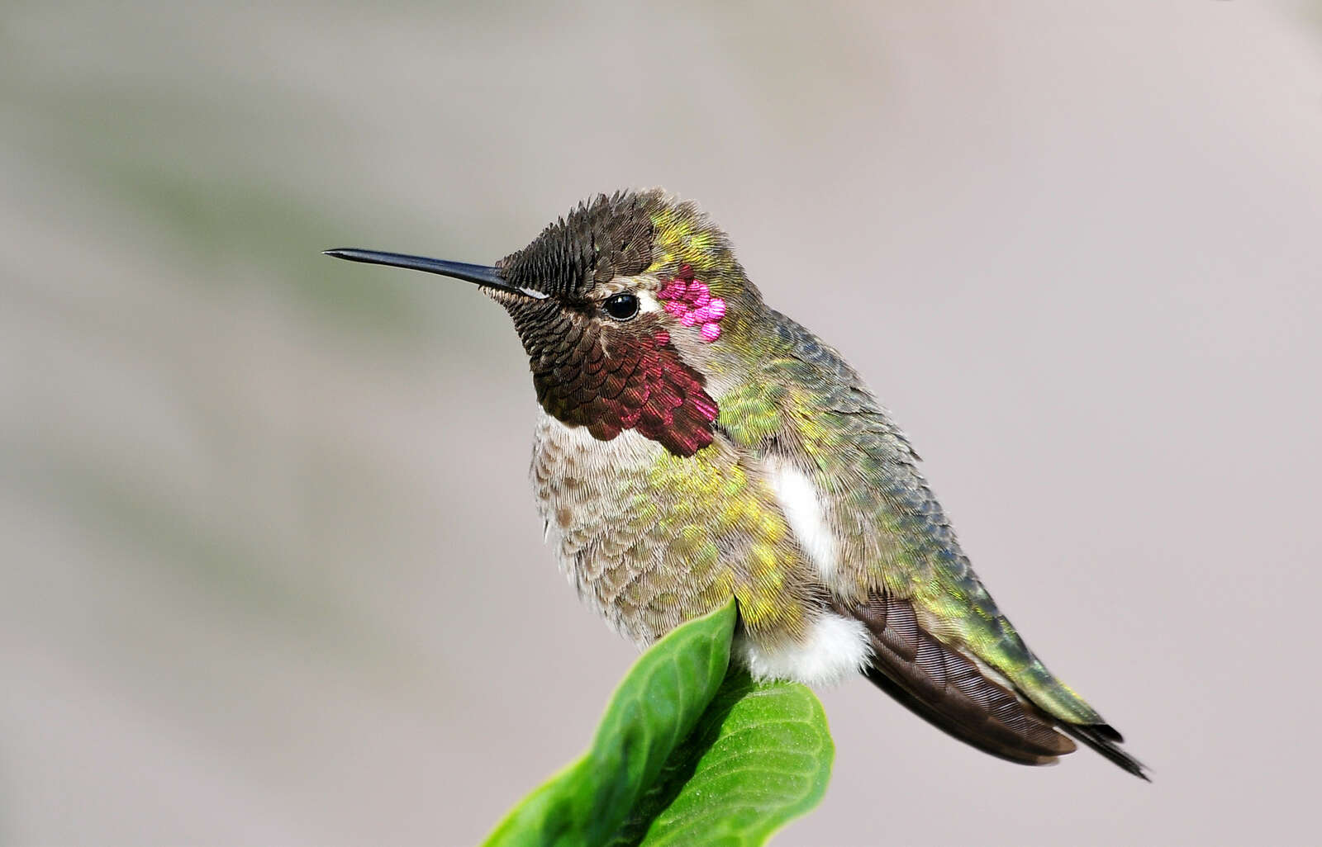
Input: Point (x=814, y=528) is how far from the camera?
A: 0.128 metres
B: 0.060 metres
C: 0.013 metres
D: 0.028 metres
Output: A
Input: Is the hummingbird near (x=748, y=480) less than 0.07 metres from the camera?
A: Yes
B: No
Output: B
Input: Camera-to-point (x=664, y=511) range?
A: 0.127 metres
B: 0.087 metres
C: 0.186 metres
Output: A
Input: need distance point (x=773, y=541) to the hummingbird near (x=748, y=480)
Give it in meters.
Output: 0.006 metres
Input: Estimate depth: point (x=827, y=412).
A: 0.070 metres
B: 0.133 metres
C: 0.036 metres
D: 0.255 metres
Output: B
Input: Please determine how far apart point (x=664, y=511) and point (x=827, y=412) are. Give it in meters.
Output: 0.018 metres
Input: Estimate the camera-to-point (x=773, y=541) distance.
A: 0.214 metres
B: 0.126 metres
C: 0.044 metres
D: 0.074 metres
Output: B
